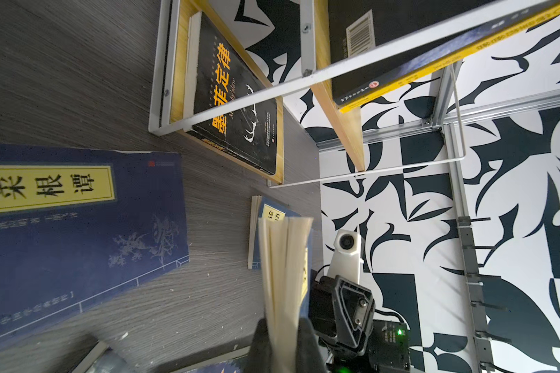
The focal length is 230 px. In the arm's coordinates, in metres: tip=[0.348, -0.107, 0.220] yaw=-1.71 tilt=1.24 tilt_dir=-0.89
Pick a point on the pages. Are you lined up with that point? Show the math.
Pages: at (284, 275)
Where the gripper would land if lowered straight down: (48, 310)
Gap right in the image ≈ -0.020 m (measured in the arm's xy plane; from this camera angle, the point appears right of the landing spot)
Gap up in the image ≈ 0.021 m
Image right, in the arm's axes = (cos(yaw), sin(yaw)) = (cos(-1.71), sin(-1.71)) = (-0.139, -0.990)
Image up, in the arm's axes = (-sin(yaw), cos(yaw)) = (0.990, -0.139)
Move = gap right * image right + gap up * image up = -0.020 * (-0.139, -0.990) + 0.021 * (0.990, -0.139) = (0.024, 0.017) m
Goal = tip + move = (0.348, -0.107) + (0.024, 0.017) = (0.372, -0.090) m
Distance to move = sqrt(0.024^2 + 0.017^2) = 0.029 m
Lined up (within 0.02 m)? 0.029 >= 0.02, so no
